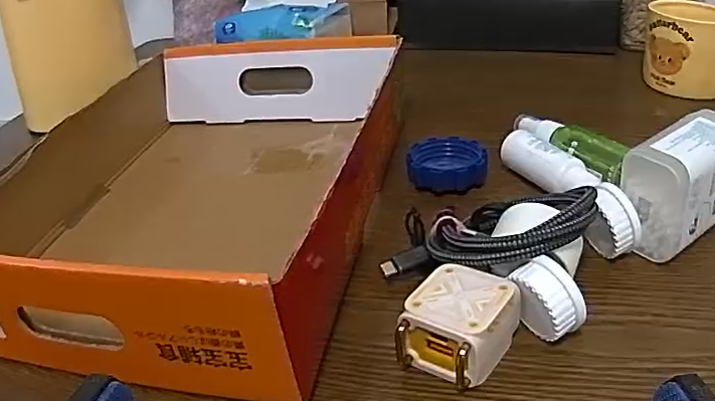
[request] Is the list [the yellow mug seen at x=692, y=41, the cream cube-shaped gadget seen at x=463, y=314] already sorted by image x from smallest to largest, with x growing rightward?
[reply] No.
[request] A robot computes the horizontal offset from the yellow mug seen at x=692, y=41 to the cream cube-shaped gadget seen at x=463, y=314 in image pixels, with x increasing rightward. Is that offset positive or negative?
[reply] Negative.
